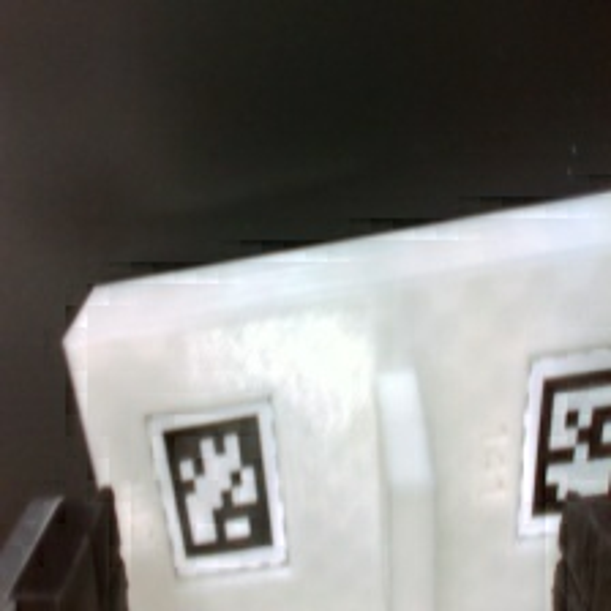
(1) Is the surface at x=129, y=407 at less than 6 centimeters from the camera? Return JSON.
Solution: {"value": false}
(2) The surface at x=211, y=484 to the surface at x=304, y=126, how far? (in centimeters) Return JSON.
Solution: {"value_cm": 4.5}
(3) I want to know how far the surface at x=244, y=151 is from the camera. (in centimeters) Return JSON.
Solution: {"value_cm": 8.5}
